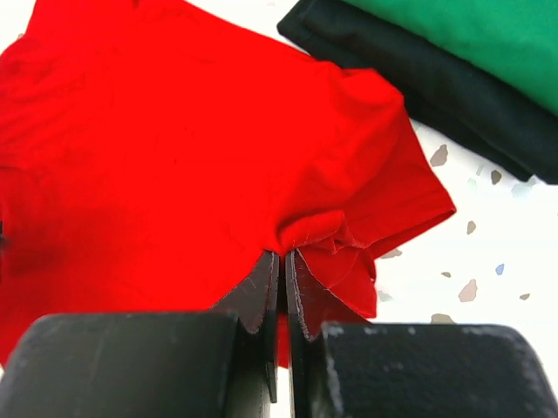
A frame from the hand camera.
Estimate depth: the point at column 173, row 39. I need it in cm. Answer in JSON.
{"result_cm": 37.2}
Estimate depth: the point at column 471, row 219. I need it in cm. Answer in JSON.
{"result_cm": 29.3}
Estimate depth: the point at column 140, row 212. I need it in cm. Answer in JSON.
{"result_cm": 35.5}
Estimate depth: the point at column 463, row 28. I need it in cm. Answer in JSON.
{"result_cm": 21.7}
Estimate depth: the point at column 85, row 213. I need it in cm. Answer in JSON.
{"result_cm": 37.0}
Estimate depth: the point at column 255, row 97. I need it in cm. Answer in JSON.
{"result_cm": 34.4}
